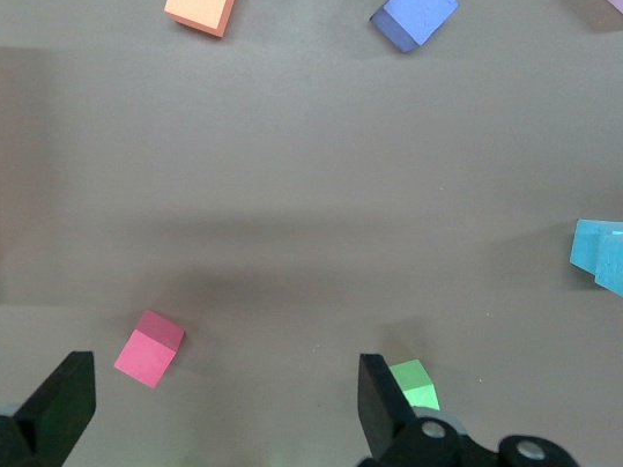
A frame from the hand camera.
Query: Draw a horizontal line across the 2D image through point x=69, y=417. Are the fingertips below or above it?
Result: above
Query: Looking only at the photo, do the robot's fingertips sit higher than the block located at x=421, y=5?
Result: no
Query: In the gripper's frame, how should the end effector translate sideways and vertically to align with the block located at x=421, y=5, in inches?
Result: right 7.3 inches, up 9.3 inches
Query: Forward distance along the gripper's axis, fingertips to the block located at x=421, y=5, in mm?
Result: 331 millimetres
